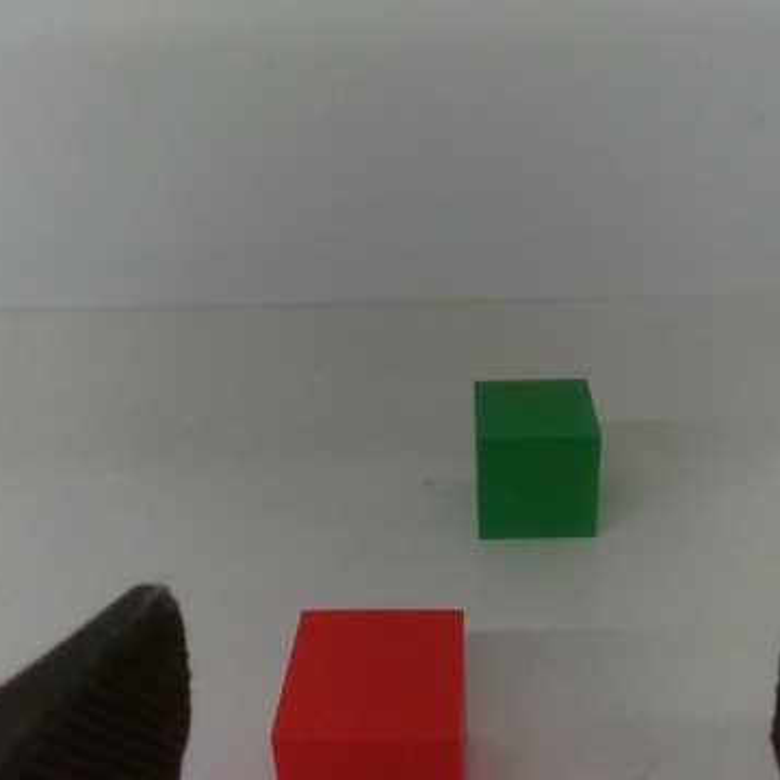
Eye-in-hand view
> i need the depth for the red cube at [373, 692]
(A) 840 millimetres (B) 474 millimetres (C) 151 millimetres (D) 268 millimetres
D
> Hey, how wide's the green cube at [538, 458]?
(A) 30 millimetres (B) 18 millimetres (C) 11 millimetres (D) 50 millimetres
D
